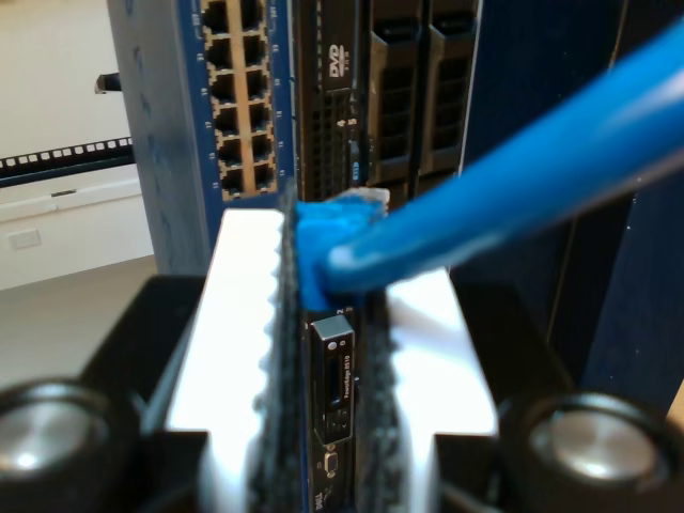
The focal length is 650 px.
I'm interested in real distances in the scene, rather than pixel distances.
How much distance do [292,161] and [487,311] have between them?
0.228 meters

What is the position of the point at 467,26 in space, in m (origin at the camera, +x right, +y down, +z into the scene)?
(0.054, -0.105, 0.302)

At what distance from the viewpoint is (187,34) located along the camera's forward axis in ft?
0.836

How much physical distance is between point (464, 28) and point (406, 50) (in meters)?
0.031

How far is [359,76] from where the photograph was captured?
0.290 meters

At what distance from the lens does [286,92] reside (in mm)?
288

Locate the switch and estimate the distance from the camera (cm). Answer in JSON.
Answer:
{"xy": [241, 96], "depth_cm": 28.1}

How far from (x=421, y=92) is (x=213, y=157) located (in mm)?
102

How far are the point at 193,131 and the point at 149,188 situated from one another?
0.187 m

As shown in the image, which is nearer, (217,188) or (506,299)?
(506,299)

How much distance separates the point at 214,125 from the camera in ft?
0.926

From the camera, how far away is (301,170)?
306 millimetres

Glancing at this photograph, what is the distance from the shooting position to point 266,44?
272mm

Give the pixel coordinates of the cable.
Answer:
(513, 182)

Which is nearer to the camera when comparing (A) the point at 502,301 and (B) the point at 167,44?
(A) the point at 502,301

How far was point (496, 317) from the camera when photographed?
8.9 cm

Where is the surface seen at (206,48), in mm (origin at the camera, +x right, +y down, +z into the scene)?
(-57, -82, 262)

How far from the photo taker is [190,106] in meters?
0.274
